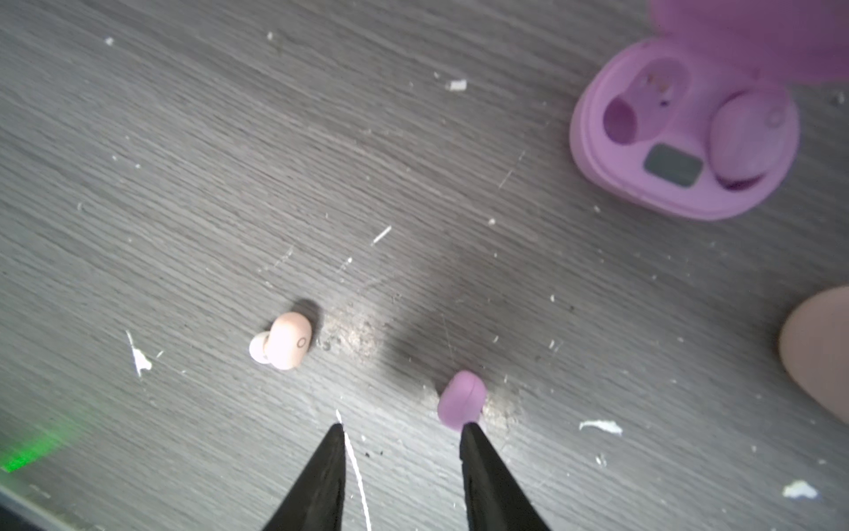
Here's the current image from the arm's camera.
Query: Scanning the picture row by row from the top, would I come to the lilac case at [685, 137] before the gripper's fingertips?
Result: Yes.
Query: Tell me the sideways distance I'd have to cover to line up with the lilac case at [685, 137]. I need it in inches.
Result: Right: 3.2 inches.
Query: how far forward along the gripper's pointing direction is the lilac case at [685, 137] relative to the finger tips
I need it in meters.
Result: Roughly 0.030 meters.
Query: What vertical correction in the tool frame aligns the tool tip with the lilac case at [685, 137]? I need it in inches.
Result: Up: 3.2 inches.
